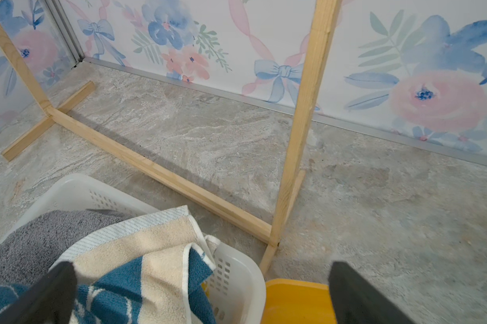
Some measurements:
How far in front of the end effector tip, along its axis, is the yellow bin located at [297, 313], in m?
about 0.154m
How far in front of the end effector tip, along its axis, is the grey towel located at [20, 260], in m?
about 0.140m
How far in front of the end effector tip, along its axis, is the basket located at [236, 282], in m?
about 0.151m
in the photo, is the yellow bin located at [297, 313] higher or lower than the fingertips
lower
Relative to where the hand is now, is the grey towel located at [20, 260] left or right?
left
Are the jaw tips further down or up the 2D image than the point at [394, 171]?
down
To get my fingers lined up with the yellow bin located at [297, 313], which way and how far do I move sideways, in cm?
12.3cm right
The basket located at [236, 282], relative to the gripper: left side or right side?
right
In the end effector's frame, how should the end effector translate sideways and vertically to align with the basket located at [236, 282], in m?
0.037m right and 0.224m down
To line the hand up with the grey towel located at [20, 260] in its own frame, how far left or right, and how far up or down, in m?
0.211m left and 0.177m down
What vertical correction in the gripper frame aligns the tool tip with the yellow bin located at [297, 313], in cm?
29.0cm down
